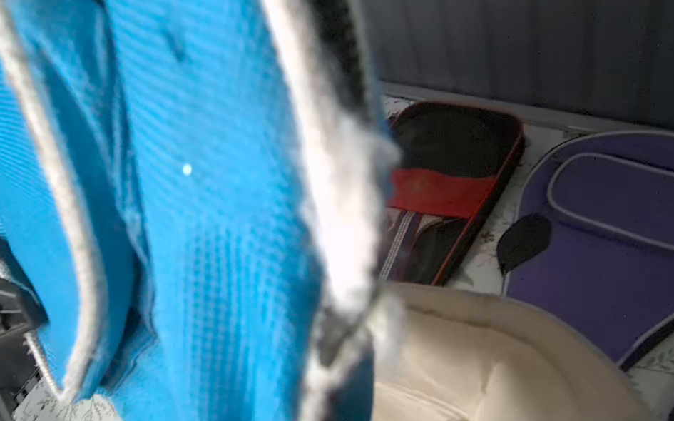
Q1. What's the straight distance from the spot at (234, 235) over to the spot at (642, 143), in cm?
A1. 59.1 cm

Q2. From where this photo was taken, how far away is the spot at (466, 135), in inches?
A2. 25.3 in

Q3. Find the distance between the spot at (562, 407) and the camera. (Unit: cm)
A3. 23.5 cm

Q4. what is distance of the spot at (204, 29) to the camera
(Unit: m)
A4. 0.056 m

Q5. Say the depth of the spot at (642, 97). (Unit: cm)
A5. 57.7 cm

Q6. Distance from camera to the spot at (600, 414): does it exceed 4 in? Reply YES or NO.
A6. YES

